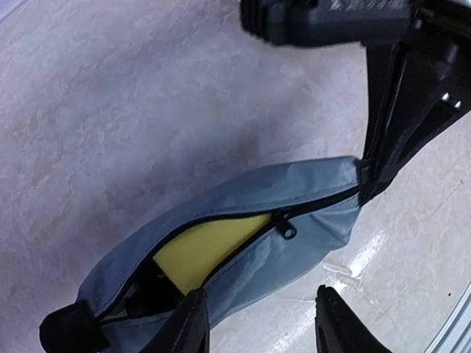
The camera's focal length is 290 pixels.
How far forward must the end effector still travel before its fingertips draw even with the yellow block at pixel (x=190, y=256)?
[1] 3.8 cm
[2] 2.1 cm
1

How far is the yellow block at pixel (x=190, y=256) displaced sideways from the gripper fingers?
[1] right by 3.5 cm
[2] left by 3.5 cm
2

